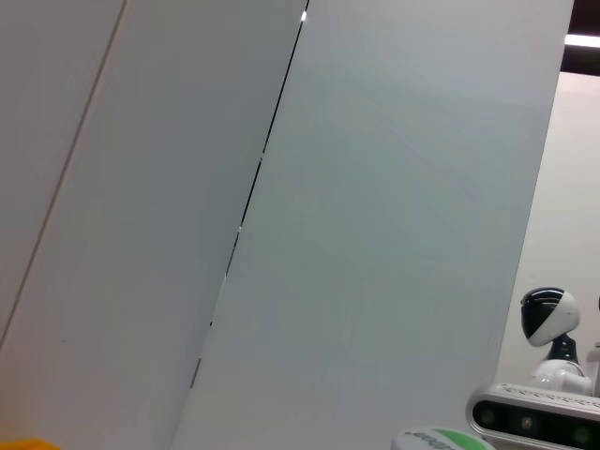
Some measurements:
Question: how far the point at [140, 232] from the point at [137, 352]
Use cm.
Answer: Roughly 15.2 centimeters.

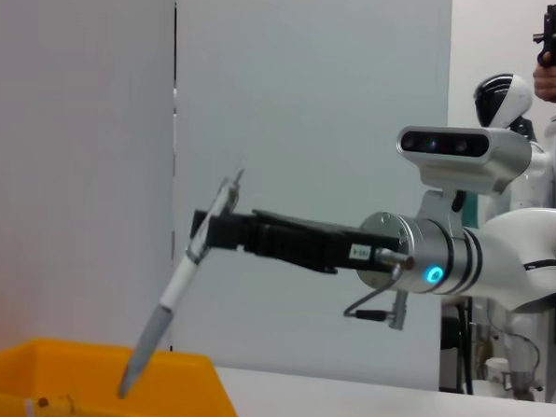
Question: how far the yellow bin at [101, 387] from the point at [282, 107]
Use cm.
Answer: Roughly 45.9 centimeters.

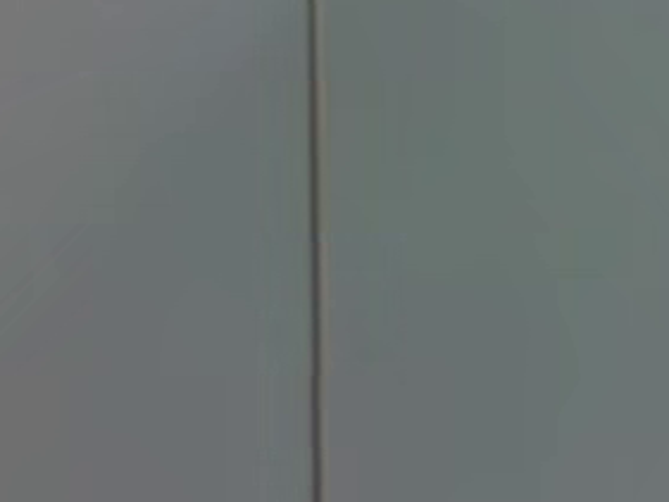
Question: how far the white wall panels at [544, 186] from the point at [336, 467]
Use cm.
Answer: Roughly 18.1 centimeters.

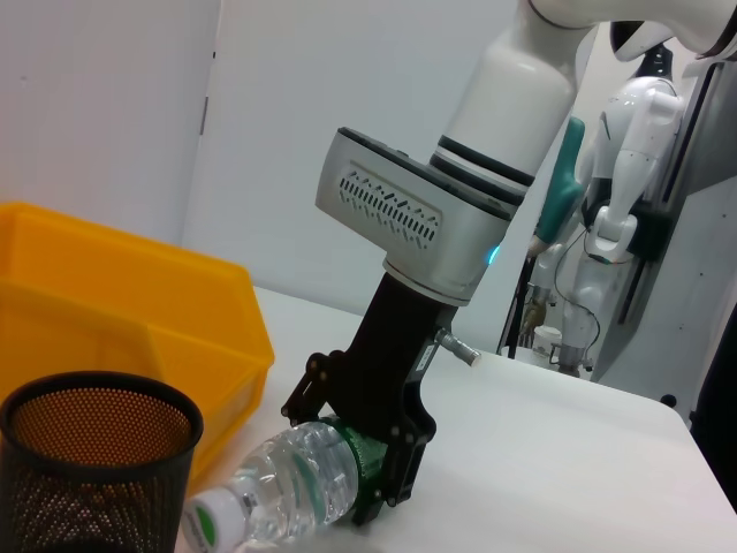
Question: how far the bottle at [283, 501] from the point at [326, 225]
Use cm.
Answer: Roughly 49.3 centimeters.

